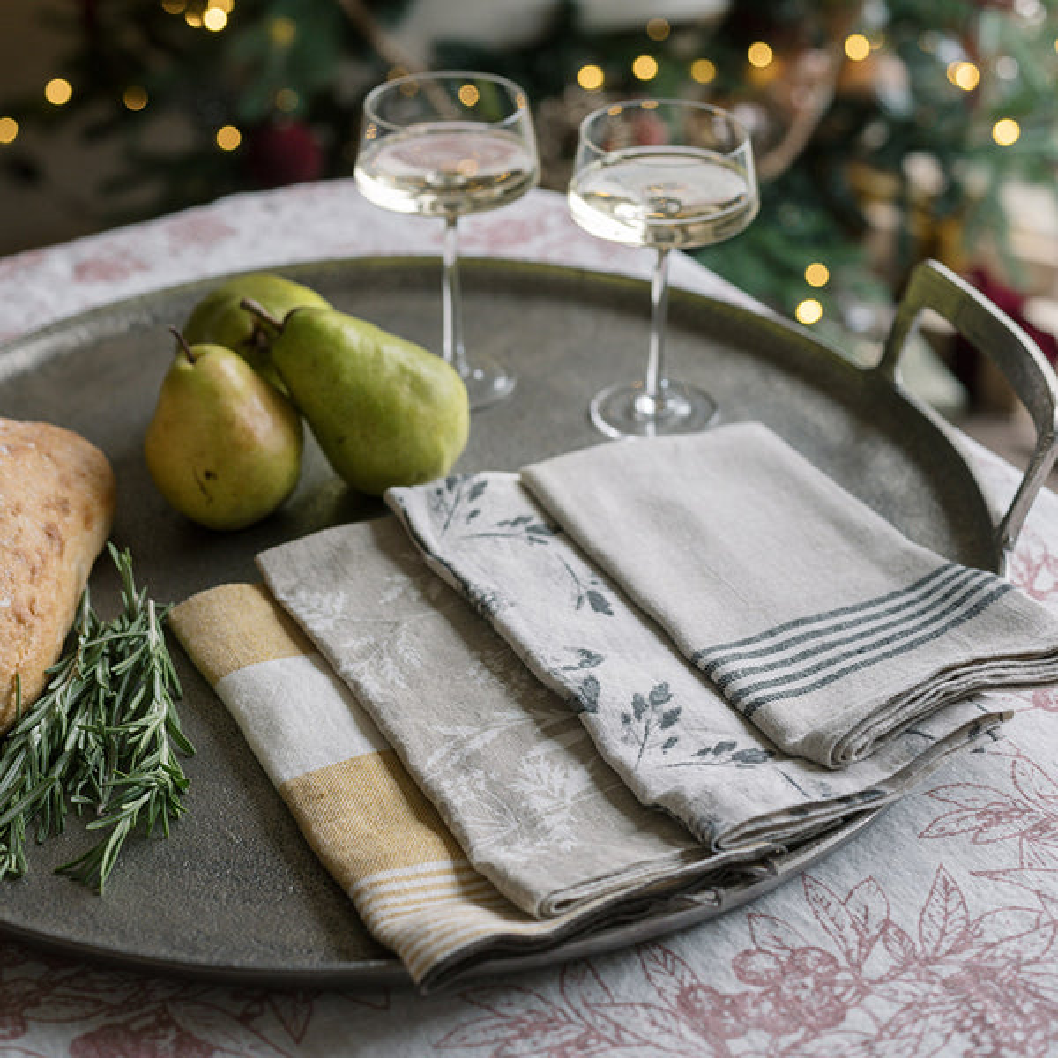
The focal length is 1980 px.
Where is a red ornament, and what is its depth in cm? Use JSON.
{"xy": [284, 154], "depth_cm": 163.1}
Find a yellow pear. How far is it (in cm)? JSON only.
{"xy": [223, 439], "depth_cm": 87.5}
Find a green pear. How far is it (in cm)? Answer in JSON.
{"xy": [372, 399], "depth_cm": 89.4}
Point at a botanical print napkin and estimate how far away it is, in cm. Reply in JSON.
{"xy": [646, 674], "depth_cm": 77.7}
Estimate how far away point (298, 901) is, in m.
0.721
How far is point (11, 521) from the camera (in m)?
0.817
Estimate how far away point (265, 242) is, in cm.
117.7
